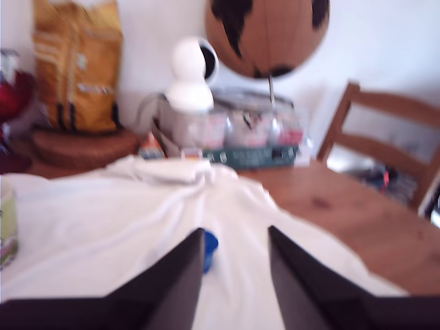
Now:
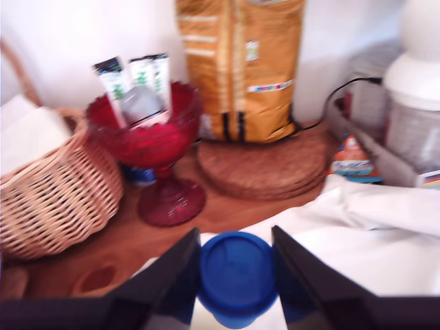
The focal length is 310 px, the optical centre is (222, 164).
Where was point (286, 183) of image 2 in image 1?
[97, 154]
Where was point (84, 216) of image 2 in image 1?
out of view
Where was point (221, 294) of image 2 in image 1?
moved
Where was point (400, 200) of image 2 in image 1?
[165, 163]
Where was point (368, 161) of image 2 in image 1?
[160, 148]
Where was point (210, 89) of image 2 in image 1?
[50, 85]
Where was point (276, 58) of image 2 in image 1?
[100, 70]
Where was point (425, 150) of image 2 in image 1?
[186, 138]
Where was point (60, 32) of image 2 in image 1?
out of view
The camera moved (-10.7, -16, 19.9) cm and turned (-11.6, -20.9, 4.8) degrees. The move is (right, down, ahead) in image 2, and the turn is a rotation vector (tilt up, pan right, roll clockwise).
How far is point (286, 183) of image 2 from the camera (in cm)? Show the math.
Match in image 1: (97, 154)
Lens distortion: small
Without the rotation = (97, 154) rotated by (11.6, 20.9, -4.8) degrees = (212, 98)
Disparity in y = 98 - 183 = -85 px
Pixels from centre = 98 - 164 = -66 px
Depth = (focal length · move down - pixels from centre · move ahead) / disparity = (310 · (-16) - (-66) · 19.9) / (-85) = (-4960 - (-1313.4)) / (-85) = -3646.6 / (-85) = 42.9 cm
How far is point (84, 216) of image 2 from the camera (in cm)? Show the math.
Match in image 1: out of view, so can't triangulate
Depth by eye ≈ 40.4 cm
